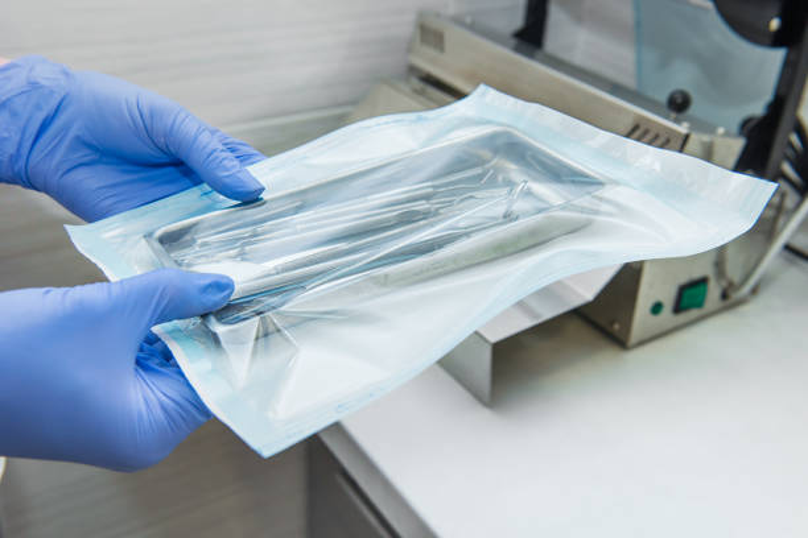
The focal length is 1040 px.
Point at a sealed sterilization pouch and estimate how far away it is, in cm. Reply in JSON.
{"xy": [407, 251], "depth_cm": 50.7}
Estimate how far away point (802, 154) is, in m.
0.677
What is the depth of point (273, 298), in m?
0.483
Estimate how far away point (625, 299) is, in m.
0.613
